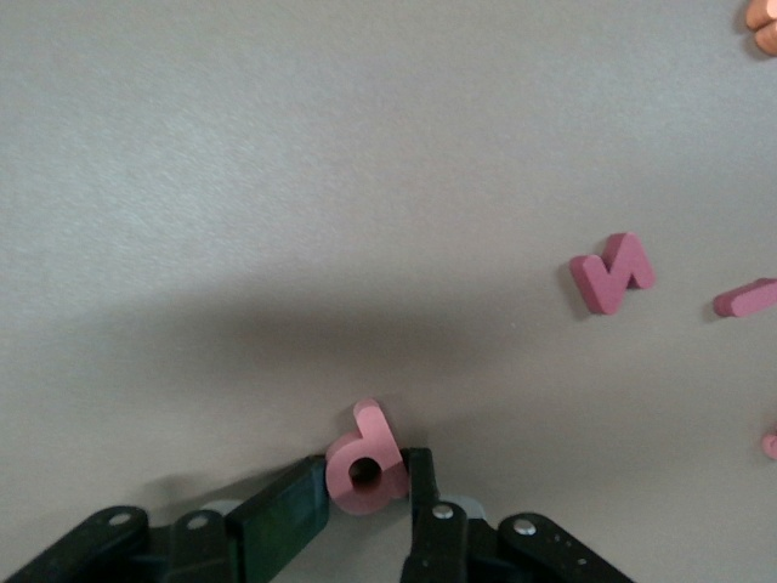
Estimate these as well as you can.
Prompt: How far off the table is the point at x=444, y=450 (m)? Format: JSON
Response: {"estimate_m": 0.000}

